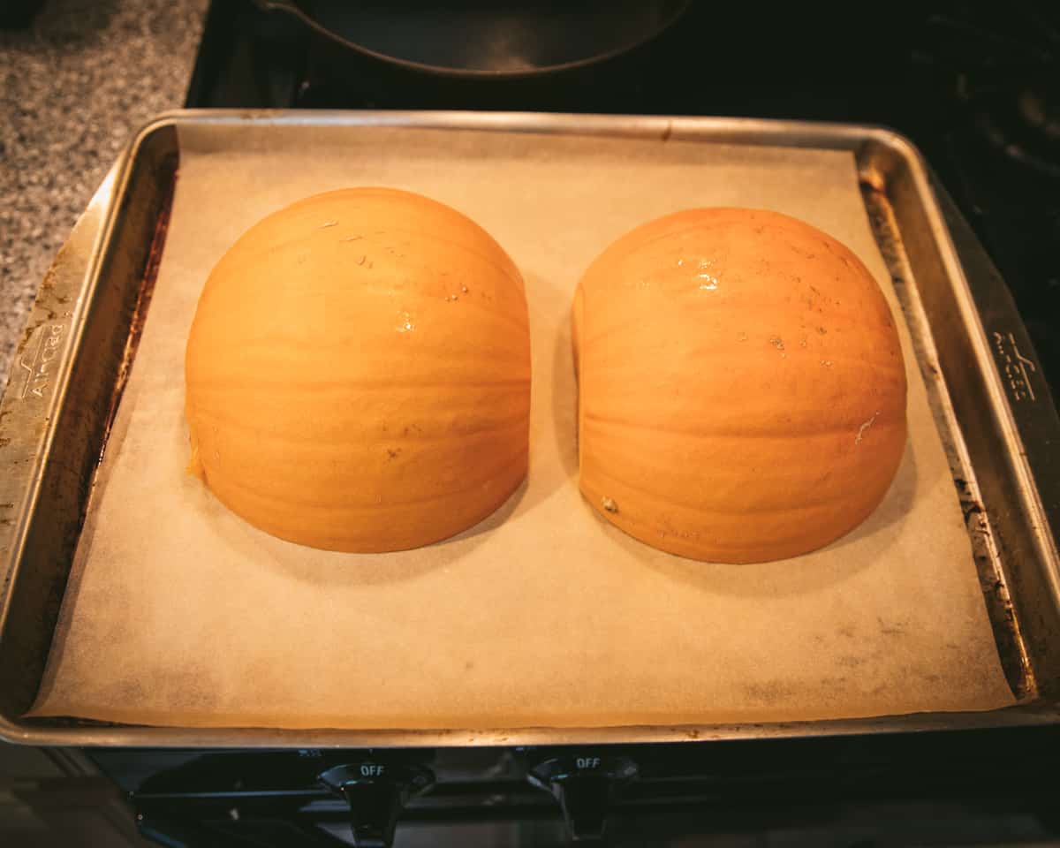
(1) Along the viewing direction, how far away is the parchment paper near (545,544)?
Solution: around 460 millimetres
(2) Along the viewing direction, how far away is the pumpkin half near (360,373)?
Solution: around 400 millimetres
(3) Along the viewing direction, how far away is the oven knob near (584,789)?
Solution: around 397 millimetres
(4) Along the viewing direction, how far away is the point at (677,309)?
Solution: around 422 millimetres
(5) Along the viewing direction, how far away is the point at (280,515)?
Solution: around 428 millimetres
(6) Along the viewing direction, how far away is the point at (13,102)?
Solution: around 568 millimetres
